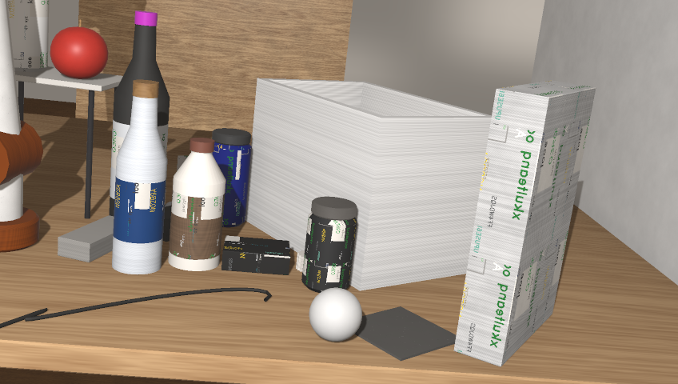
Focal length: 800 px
[request] How far do you reckon the ball near [335, 314] is from the surface at [265, 152]? Answer in inches.
[reply] 16.2 inches.
[request] How far do you reckon the surface at [77, 175] is from the surface at [354, 312]? Answer in inches.
[reply] 28.8 inches.
[request] How far do you reckon the block near [88, 241] is from the box near [522, 215]? Answer in inches.
[reply] 21.0 inches.
